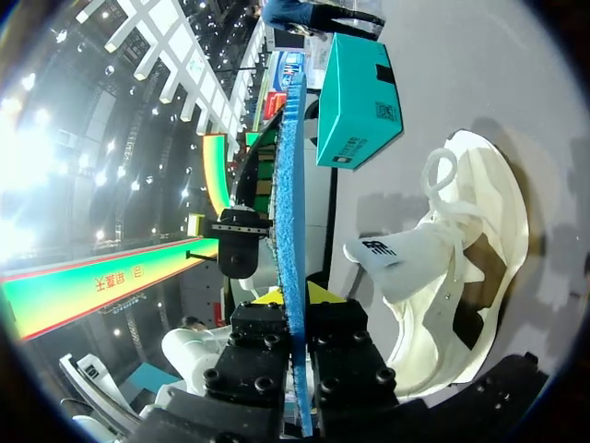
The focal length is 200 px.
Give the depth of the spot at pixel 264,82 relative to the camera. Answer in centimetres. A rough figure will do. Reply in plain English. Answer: The spot at pixel 264,82 lies at roughly 677 centimetres from the camera.
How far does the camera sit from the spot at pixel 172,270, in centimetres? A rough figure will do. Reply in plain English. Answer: From where the picture was taken, the spot at pixel 172,270 is about 509 centimetres away.
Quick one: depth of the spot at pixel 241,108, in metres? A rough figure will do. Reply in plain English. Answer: Looking through the camera, the spot at pixel 241,108 is about 6.79 metres away.
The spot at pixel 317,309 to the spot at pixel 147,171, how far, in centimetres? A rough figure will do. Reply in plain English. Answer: The distance from the spot at pixel 317,309 to the spot at pixel 147,171 is 622 centimetres.
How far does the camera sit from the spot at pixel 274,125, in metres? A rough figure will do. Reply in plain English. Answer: In camera coordinates, the spot at pixel 274,125 has a depth of 2.61 metres.
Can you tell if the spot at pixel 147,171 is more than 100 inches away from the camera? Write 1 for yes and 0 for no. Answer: 1
